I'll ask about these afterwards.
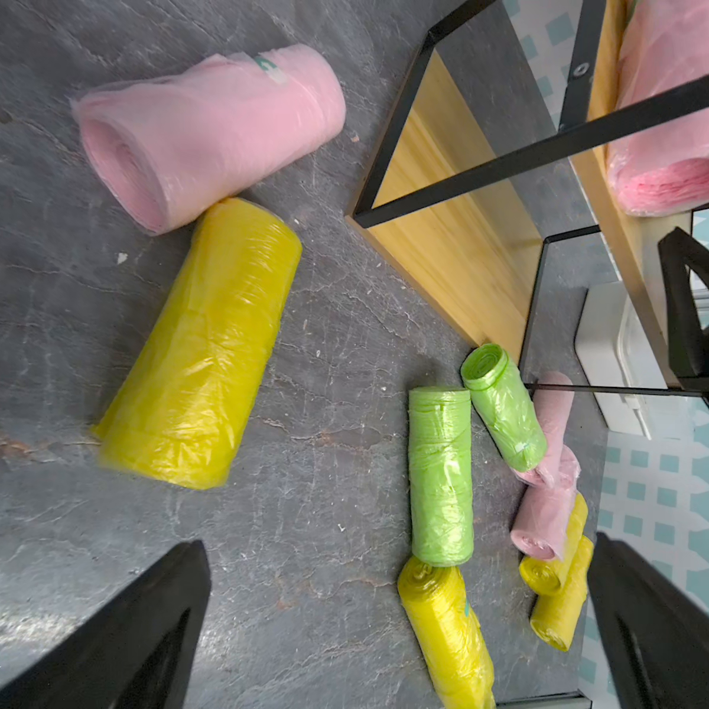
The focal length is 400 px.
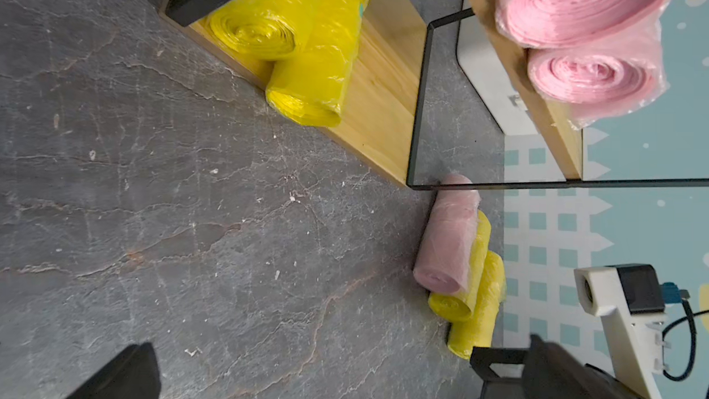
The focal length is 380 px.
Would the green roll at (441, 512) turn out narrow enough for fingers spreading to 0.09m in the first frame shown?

yep

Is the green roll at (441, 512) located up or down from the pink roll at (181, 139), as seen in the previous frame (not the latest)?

down

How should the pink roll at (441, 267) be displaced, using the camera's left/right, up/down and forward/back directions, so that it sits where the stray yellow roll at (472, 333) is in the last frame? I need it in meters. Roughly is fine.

0.05m right; 0.09m down; 0.05m forward

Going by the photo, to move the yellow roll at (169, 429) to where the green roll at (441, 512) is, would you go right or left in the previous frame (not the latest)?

right

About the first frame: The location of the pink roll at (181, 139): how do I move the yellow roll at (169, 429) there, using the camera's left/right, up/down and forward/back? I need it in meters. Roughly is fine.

0.00m right; 0.12m up; 0.00m forward

